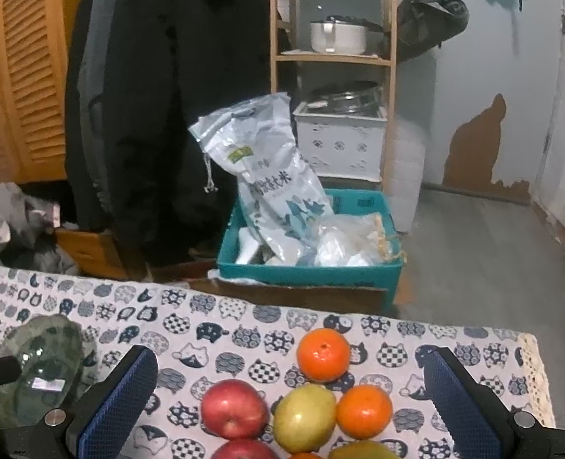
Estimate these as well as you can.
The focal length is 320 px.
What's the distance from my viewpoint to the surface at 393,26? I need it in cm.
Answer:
61.4
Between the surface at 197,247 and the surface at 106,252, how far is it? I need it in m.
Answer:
0.320
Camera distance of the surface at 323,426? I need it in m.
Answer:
0.285
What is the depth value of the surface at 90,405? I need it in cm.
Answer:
6.8
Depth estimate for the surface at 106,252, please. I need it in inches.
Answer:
38.0
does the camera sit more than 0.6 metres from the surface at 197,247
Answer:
yep
